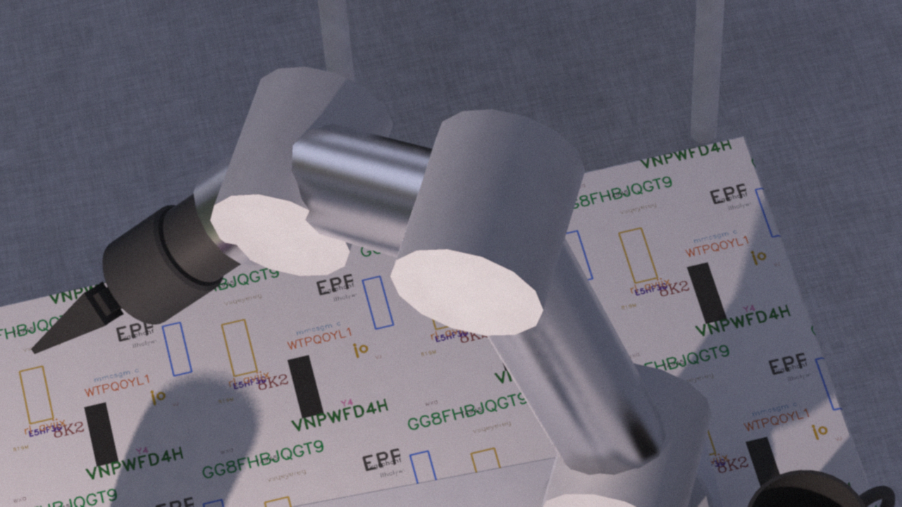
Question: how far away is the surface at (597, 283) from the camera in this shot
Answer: Roughly 8.2 feet.

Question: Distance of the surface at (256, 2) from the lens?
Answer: That's 11.6 feet.

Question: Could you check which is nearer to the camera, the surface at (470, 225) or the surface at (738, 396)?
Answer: That's the surface at (470, 225).

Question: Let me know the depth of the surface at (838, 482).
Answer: Maybe 7.5 feet.

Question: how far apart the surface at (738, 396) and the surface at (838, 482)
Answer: Best guess: 0.6 feet.

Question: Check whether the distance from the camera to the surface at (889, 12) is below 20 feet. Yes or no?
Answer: yes

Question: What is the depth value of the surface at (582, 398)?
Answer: Close to 7.1 feet.

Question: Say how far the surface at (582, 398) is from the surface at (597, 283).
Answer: Approximately 1.2 feet.

